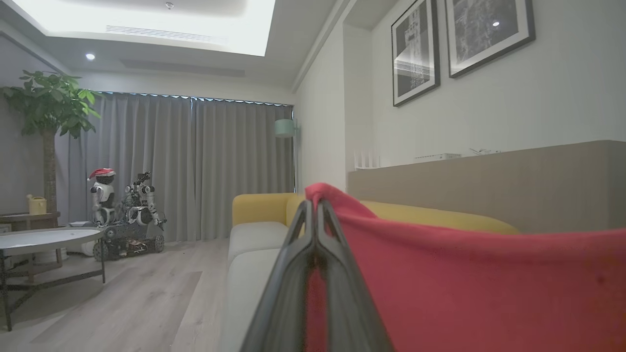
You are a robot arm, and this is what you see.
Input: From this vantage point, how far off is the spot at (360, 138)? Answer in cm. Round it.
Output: around 206cm
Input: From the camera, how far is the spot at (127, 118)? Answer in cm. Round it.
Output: around 325cm
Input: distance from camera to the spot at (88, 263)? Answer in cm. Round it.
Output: around 236cm
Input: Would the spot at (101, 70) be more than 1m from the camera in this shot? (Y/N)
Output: Y
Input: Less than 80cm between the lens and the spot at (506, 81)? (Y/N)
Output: N
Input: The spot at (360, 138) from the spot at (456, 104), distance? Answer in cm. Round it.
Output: around 85cm
